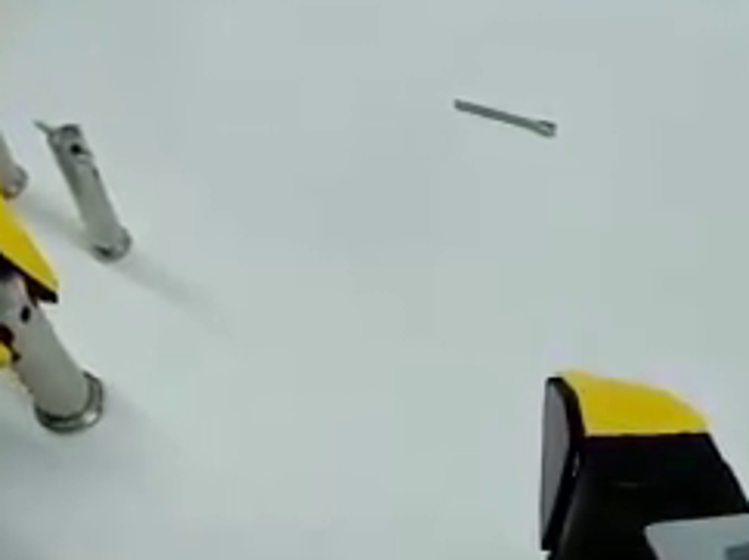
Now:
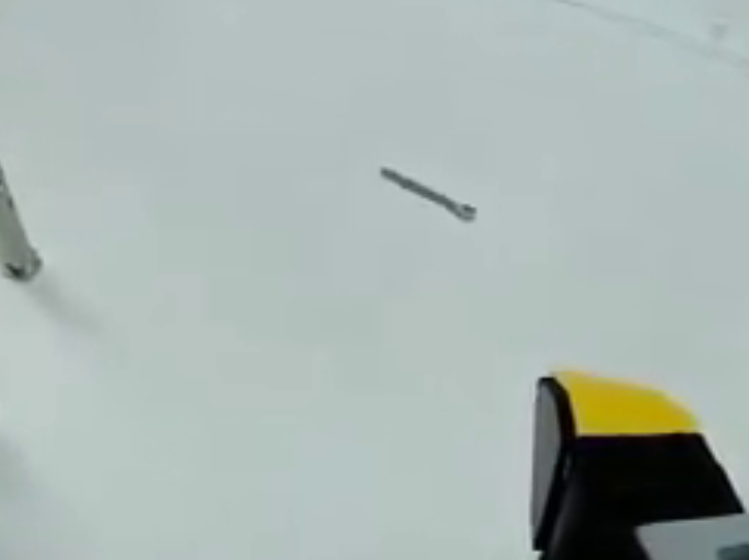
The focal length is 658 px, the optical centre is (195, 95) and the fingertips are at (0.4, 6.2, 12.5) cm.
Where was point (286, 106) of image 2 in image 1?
[347, 60]
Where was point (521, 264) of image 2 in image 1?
[598, 181]
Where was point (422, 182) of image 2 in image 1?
[497, 107]
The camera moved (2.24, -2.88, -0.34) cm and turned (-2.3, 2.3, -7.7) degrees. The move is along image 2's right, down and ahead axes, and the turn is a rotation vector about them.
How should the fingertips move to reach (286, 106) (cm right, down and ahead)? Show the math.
In image 1: (347, 60)
Lens distortion: small
Without the rotation = (347, 60) rotated by (2.3, -2.3, 7.7) degrees = (325, 53)
Parallax in y = 53 - 106 = -53 px
Pixels from centre = 53 - 95 = -42 px
Depth = (focal length * move down - pixels from centre * move ahead) / parallax = (658 * (-2.88) - (-42) * (-0.34)) / (-53) = (-1895.04 - 14.28) / (-53) = -1909.32 / (-53) = 36.0 cm
Right of the camera = (x - centre x) * depth / focal length = (286 - 195) * 36.0 / 658 = 5.0 cm
Down from the camera = (y - centre y) * depth / focal length = (106 - 95) * 36.0 / 658 = 0.6 cm
From the fingertips = (right, down, depth) - fingertips = (5.0, 0.6, 36.0) - (0.4, 6.2, 12.5) = (4.6, -5.6, 23.5) cm
Is that point where the fingertips would close? no
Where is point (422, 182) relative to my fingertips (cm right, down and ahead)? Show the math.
In image 1: (497, 107)
Lens distortion: large, but it has little effect on this depth
Without the rotation = (497, 107) rotated by (2.3, -2.3, 7.7) degrees = (463, 119)
Parallax in y = 119 - 182 = -63 px
Pixels from centre = 119 - 95 = 24 px
Depth = (focal length * move down - pixels from centre * move ahead) / parallax = (658 * (-2.88) - 24 * (-0.34)) / (-63) = (-1895.04 - (-8.16)) / (-63) = -1886.88 / (-63) = 30.0 cm
Right of the camera ≈ 10.8 cm
Down from the camera ≈ 4.2 cm
From the fingertips = (right, down, depth) - fingertips = (10.8, 4.2, 30.0) - (0.4, 6.2, 12.5) = (10.4, -2.0, 17.5) cm
Is that point where the fingertips would close? no
